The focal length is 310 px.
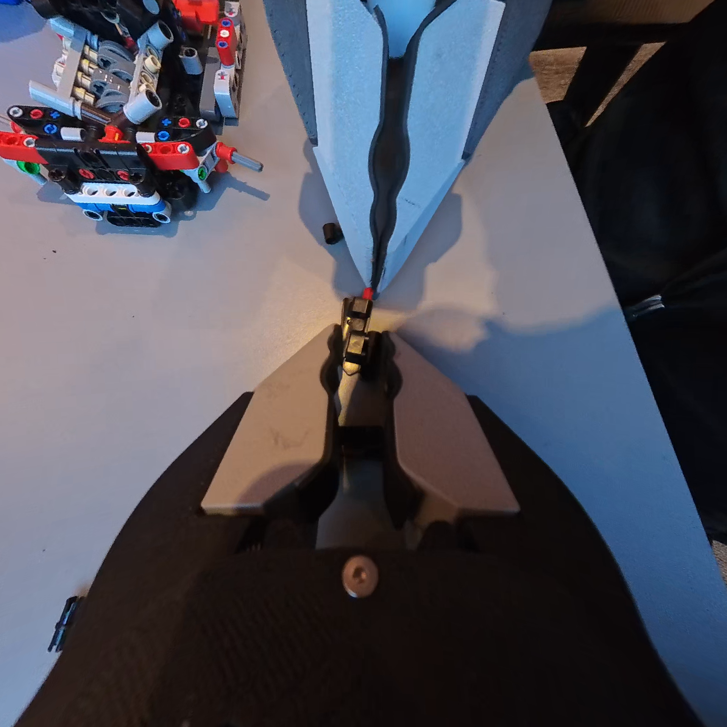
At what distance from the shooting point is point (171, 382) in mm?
142

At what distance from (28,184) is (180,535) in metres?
0.21

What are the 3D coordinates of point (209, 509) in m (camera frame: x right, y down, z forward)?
(-0.032, 0.031, 0.064)

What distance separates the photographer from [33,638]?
0.12 metres

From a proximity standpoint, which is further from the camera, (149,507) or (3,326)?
(3,326)

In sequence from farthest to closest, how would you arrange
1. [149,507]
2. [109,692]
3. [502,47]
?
[502,47]
[149,507]
[109,692]

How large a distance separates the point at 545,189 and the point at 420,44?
126 mm

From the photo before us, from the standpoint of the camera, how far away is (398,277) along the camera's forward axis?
0.540ft

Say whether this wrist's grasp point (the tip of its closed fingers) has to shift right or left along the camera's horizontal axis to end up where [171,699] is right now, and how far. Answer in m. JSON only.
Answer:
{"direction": "left", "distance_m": 0.024}

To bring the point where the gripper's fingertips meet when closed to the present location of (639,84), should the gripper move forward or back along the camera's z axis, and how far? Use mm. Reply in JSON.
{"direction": "forward", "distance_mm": 42}

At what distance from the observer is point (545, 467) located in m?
0.07

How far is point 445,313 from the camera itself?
16.2cm

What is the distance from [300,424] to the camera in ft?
0.28

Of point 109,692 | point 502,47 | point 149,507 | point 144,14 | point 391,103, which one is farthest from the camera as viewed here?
point 391,103

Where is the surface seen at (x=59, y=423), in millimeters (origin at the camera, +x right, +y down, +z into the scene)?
(-133, 26, 134)

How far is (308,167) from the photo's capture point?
176 millimetres

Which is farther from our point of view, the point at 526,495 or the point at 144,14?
the point at 144,14

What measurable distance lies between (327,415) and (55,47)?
0.28 m

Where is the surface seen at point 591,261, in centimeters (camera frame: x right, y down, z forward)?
(13.2, -5.9, 17.6)

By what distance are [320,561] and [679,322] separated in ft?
0.68

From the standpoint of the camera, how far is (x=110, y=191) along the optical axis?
142 millimetres

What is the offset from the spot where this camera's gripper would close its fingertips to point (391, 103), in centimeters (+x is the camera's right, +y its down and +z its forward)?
(1.7, -13.7, 2.6)

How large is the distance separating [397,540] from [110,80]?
0.795 feet

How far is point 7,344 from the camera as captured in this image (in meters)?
0.14

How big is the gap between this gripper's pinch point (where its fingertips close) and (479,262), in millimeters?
79

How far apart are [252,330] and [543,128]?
22.4 cm

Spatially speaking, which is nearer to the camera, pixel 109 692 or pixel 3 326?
pixel 109 692
